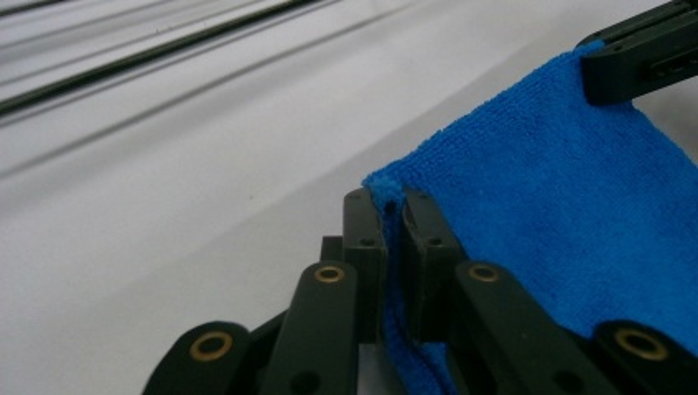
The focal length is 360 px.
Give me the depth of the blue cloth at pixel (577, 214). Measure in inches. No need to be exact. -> It's about 5 inches away.
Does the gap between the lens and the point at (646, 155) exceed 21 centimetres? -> No.
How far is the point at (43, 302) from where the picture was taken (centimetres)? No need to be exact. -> The depth is 10 centimetres.
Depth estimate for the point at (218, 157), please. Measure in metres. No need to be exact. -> Roughly 0.13 metres from the viewpoint.
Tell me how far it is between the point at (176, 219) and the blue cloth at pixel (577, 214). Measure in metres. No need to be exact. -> approx 0.14 metres
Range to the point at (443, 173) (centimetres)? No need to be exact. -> 11 centimetres.
